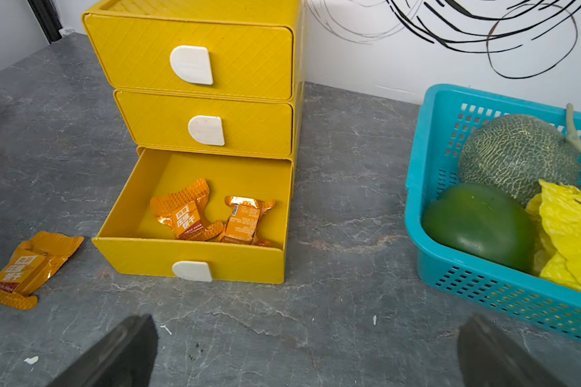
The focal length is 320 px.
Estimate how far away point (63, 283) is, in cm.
33.9
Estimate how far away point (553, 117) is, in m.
0.403
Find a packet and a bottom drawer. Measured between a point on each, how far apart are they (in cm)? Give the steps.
Packet: at (41, 253), depth ≈ 35.1 cm
Bottom drawer: at (136, 244), depth ≈ 30.4 cm
Offset across the image ≈ 13.2 cm
Depth offset = 35.1 - 30.4 = 4.7 cm
Straight-line distance = √(offset across the image² + depth offset²) = √(13.2² + 4.7²) = 14.0 cm
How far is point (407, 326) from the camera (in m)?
0.319
